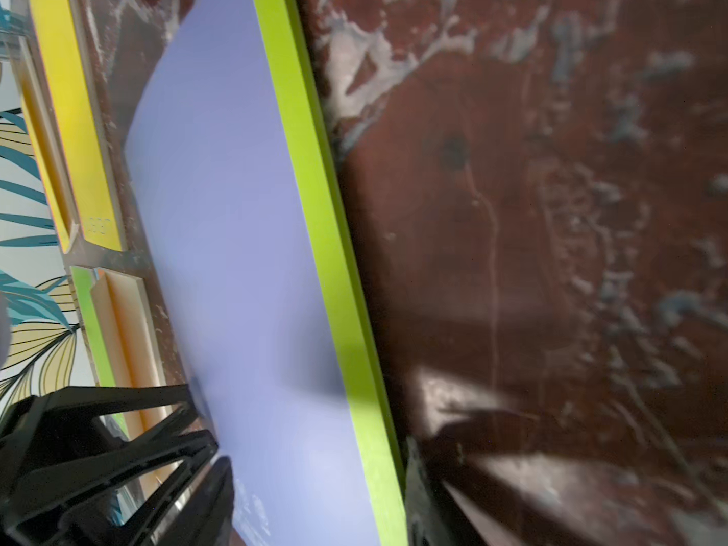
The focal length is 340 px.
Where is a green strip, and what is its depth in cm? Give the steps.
Pixel: (363, 368)
Edge pixels: (320, 283), (358, 274)
Apparent size = √((358 − 320)² + (283 − 274)²) = 39 px
Actual size ≈ 1.2 cm
Distance from the camera = focal length × actual size / apparent size = 340 × 1.2 / 39 = 10.5 cm
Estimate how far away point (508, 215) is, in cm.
7.0
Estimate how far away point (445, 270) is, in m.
0.08
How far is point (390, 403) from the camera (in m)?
0.10
